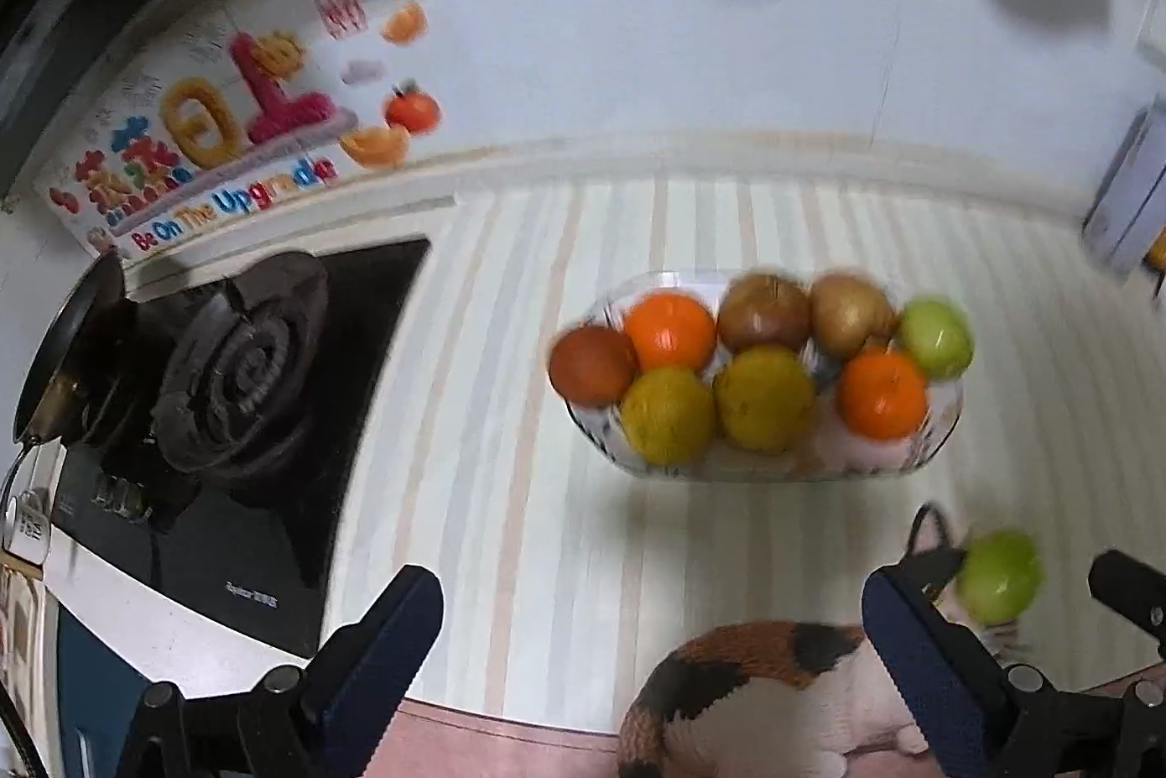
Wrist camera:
**From which side should air be blown at the apple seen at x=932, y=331 to move it away from the photo's middle, left or right?
Options: left | right**
left

**Which sideways nudge to the apple is the risky one with the round brown fruit seen at x=592, y=361 nearby, left or right from the camera's view?
Options: left | right**
left

